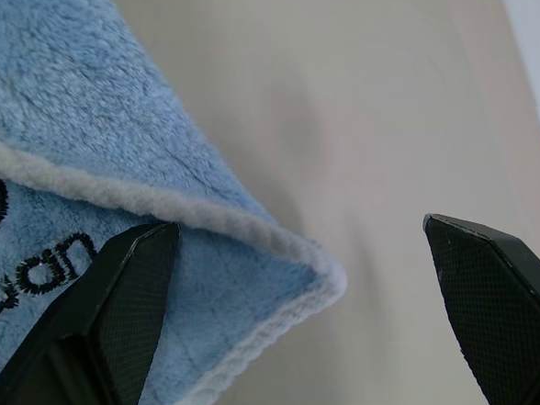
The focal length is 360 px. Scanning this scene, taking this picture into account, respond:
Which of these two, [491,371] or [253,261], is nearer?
[491,371]

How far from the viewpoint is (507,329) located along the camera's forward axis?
0.07 m

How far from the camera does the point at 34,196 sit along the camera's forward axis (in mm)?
81

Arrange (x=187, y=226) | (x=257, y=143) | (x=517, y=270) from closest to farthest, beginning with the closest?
(x=517, y=270) → (x=187, y=226) → (x=257, y=143)

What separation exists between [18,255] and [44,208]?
0.038ft

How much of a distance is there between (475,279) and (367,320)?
0.252ft

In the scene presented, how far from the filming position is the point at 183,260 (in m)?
0.10

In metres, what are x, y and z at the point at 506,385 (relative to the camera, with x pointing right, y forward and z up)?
(0.045, 0.067, -0.034)

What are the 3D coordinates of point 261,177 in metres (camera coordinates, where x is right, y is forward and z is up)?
(-0.003, 0.129, 0.009)

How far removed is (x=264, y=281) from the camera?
0.10 m

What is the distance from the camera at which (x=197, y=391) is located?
0.09 metres

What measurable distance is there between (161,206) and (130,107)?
2.9cm

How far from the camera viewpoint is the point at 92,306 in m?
0.06

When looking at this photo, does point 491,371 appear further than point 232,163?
No

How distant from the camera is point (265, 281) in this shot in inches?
4.12

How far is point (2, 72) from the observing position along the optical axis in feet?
0.26

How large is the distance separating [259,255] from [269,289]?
0.034 feet

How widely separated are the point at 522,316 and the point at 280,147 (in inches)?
3.74

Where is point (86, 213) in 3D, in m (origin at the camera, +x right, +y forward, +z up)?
(-0.044, 0.086, -0.003)

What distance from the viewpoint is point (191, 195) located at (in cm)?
9.2

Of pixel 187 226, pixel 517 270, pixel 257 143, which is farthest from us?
pixel 257 143

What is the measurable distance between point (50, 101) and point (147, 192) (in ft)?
0.10

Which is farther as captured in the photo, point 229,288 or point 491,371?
point 229,288
